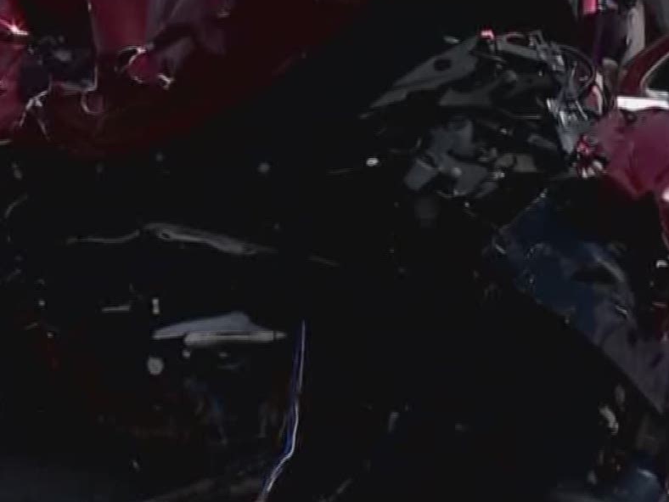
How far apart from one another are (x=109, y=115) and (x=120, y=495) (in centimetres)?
116

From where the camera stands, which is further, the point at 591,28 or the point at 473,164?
the point at 591,28

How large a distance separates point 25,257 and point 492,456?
1.36 metres

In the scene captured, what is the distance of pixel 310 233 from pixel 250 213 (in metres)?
0.17

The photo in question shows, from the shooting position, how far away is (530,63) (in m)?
4.28

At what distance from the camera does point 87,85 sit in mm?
4274

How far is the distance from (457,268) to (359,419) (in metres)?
0.54

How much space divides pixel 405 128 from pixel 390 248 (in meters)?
0.31

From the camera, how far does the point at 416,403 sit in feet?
14.2

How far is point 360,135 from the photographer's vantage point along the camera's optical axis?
426cm

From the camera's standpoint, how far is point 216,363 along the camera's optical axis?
437 cm

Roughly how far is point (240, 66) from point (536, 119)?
0.77 m

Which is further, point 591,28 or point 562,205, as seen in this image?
point 591,28

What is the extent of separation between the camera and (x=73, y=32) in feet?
15.0

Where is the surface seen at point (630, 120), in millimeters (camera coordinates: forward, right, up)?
(4184, 757, 335)

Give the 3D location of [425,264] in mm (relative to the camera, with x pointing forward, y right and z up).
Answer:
(4230, 235, -35)

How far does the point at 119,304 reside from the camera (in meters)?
4.40

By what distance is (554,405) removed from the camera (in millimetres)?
4117

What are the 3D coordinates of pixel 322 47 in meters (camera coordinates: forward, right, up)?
(4.22, -0.03, 0.52)

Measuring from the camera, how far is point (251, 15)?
4.16 metres
